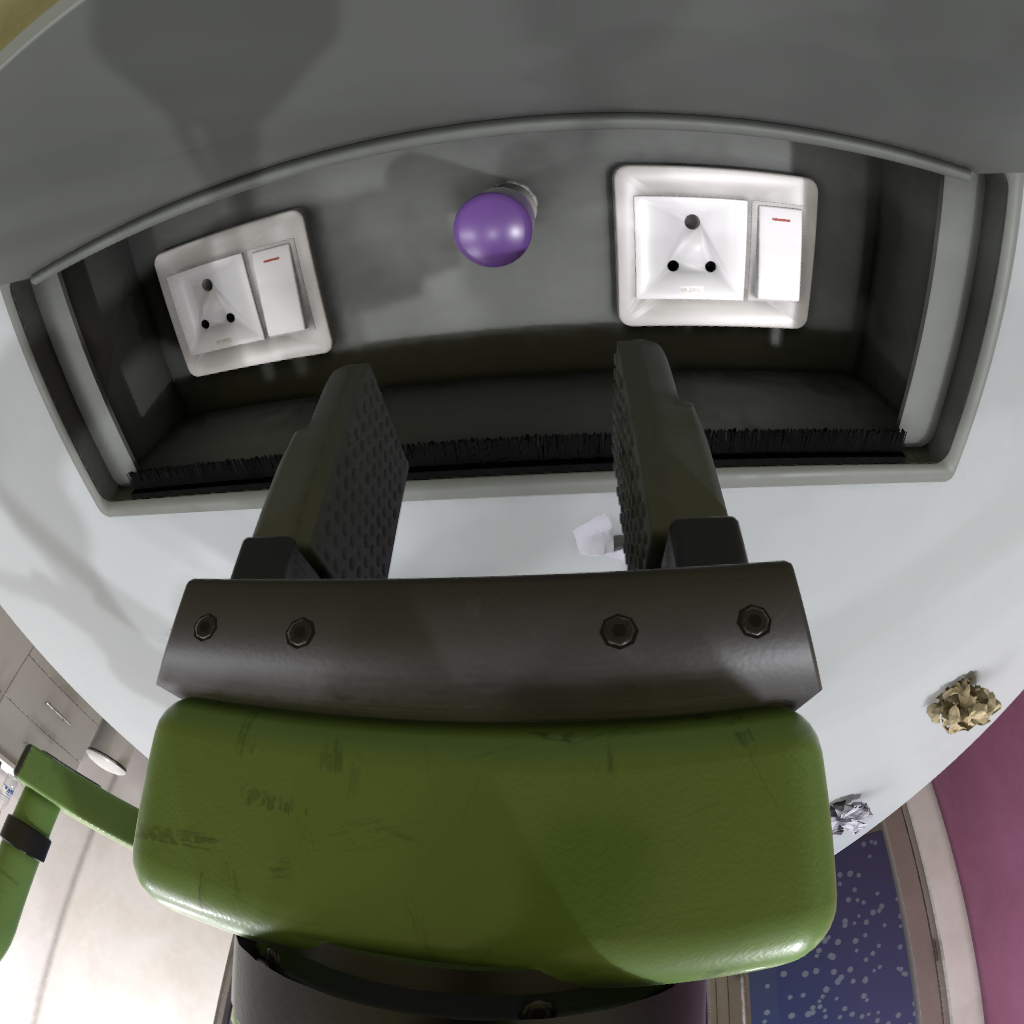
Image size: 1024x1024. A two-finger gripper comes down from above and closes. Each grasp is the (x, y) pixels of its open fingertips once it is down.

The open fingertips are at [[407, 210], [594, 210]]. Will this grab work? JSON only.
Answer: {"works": true}

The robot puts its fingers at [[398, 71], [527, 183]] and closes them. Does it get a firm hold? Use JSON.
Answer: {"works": false, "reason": "finger_hits_object"}

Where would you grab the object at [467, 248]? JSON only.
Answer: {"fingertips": [[446, 185], [551, 258]]}

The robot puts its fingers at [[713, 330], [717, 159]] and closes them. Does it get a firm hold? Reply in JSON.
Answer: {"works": true}

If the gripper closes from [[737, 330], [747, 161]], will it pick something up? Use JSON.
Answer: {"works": true}

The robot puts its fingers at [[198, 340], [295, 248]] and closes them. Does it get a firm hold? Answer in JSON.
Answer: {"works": false, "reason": "too_narrow"}

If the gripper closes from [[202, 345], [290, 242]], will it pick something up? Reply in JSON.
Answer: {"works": false, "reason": "too_narrow"}

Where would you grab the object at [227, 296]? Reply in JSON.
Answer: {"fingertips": [[222, 222], [263, 367]]}

